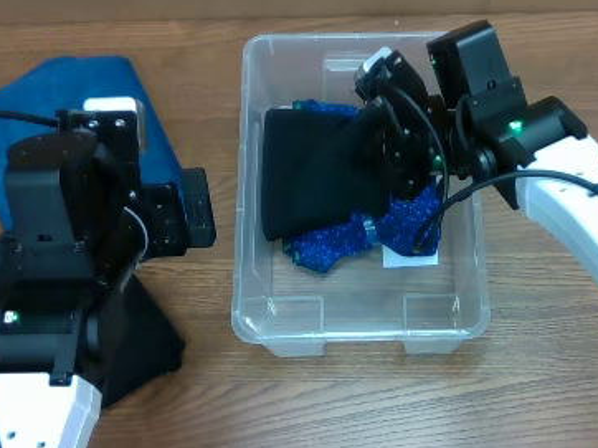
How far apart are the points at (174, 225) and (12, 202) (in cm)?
15.9
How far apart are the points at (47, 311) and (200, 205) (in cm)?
19.8
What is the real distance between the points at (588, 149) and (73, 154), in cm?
36.5
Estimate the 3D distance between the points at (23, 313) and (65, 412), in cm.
6.9
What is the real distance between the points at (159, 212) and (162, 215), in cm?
0.4
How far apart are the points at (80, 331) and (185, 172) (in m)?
0.209
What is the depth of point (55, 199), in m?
0.474
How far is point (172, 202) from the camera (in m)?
0.610
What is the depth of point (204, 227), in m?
0.644
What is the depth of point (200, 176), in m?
0.627
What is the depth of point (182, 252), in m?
0.633
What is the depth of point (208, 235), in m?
0.648
